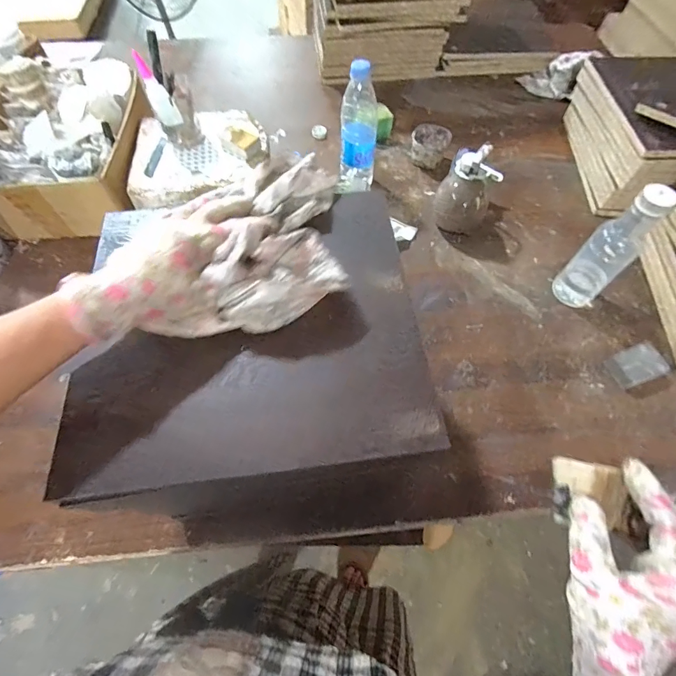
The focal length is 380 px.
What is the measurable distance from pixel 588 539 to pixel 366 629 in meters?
0.414

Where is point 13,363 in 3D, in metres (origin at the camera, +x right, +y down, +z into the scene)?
(-0.203, 0.016, 0.240)

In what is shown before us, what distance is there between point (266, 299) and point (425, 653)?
1.186m

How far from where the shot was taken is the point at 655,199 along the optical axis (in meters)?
0.480

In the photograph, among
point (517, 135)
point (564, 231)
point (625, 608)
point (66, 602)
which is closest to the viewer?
point (625, 608)

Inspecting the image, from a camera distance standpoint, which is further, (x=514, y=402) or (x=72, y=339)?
(x=514, y=402)

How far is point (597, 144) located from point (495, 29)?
0.569 m

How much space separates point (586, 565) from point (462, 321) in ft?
1.354

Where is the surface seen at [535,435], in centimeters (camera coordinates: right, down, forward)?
(27.6, 13.6, 53.8)

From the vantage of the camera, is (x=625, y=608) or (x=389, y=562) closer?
(x=625, y=608)

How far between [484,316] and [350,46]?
0.684 metres

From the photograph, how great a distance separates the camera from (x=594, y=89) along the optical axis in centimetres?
74.9

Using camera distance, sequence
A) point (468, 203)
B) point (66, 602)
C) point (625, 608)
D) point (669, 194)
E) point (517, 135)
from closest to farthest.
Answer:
point (625, 608), point (669, 194), point (468, 203), point (517, 135), point (66, 602)

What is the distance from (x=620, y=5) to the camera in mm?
1784

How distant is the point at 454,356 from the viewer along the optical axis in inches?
23.41

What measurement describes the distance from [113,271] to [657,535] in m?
0.422

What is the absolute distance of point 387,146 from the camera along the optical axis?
32.47 inches

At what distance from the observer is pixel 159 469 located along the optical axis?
27.2cm

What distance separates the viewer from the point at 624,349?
59.2 cm

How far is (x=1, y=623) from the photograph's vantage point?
1081 millimetres

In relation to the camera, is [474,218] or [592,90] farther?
[592,90]

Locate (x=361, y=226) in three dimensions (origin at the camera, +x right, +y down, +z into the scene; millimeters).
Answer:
(24, -111, 382)

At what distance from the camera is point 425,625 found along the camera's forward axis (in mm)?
1072
